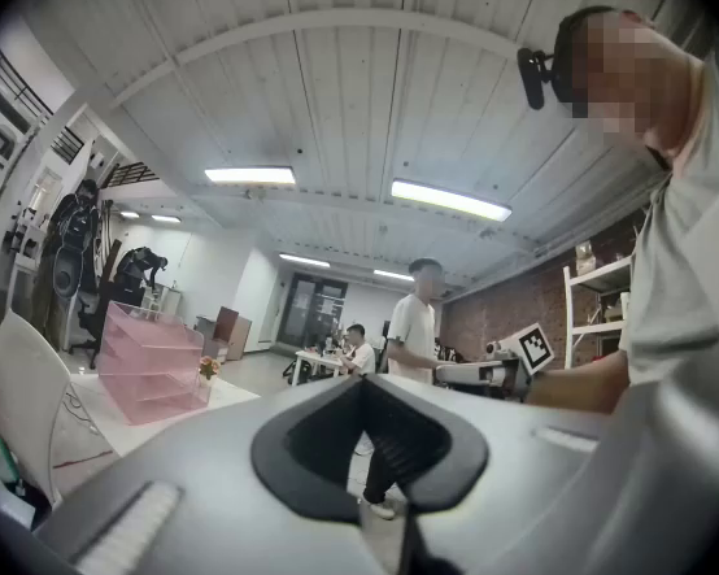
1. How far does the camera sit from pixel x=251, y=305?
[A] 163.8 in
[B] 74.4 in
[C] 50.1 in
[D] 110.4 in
A
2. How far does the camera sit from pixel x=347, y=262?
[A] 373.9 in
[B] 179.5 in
B
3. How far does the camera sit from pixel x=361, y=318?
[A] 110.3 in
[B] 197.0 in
B
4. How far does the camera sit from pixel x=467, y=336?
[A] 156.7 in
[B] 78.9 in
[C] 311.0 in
A
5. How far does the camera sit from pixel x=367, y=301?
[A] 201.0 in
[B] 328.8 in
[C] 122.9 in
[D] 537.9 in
A
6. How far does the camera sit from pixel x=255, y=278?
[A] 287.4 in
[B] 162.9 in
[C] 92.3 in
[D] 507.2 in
B
